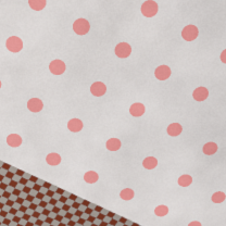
<question>Tell me which of the spot at pixel (218, 218) and the spot at pixel (44, 222) is more distant from the lens.</question>
<answer>The more distant is the spot at pixel (44, 222).</answer>
<question>Can you measure the spot at pixel (46, 177) to the spot at pixel (218, 218)?</question>
<answer>Around 105 millimetres.</answer>
<question>Distance of the spot at pixel (144, 159) from the lens?</question>
<answer>Roughly 245 millimetres.</answer>
<question>Are the camera and the spot at pixel (48, 104) separated by more than 500 millimetres? True or false?</question>
<answer>False</answer>
<question>What distance separates the spot at pixel (46, 177) from the camera?</question>
<answer>It's 245 millimetres away.</answer>
